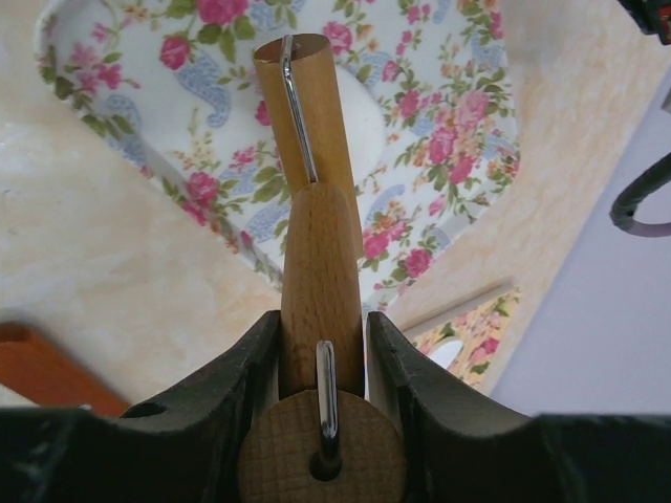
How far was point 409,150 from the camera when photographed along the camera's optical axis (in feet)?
1.026

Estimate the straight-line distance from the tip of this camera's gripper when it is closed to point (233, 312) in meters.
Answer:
0.169

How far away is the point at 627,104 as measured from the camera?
478mm

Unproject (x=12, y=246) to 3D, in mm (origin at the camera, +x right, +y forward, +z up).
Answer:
(-144, 201, 2)

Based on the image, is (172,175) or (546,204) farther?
(546,204)

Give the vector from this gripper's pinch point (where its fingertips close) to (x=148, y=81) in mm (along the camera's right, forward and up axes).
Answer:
(-78, 46, 95)

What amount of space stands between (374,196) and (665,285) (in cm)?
43.0

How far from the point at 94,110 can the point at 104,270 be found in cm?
8.7

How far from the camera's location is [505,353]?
2.223 feet

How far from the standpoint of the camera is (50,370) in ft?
0.749

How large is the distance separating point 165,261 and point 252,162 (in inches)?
2.88

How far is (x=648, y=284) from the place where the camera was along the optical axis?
0.546 meters

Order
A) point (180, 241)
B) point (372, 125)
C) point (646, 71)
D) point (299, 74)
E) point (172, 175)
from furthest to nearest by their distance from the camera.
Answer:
point (646, 71), point (372, 125), point (180, 241), point (172, 175), point (299, 74)

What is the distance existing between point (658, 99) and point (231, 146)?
51.5cm

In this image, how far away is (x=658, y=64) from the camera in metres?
0.469

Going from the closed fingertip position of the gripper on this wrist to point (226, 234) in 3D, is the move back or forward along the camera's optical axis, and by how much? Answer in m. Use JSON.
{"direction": "forward", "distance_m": 0.100}

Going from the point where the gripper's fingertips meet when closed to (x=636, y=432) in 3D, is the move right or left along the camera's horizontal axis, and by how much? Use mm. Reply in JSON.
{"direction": "right", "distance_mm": 26}

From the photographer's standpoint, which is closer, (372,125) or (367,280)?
(372,125)

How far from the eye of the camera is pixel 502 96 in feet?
1.070

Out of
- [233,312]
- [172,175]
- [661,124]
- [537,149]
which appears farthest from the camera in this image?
[661,124]

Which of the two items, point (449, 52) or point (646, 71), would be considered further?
point (646, 71)

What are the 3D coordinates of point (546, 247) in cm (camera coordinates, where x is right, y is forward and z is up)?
(26.1, 55.7, 0.4)

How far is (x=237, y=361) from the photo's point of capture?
94 mm

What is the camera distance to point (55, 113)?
0.602ft

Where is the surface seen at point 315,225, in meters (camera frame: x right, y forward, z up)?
(-0.007, 0.152, 0.009)

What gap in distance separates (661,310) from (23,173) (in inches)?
25.14

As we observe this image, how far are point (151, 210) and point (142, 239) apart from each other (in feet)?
0.057
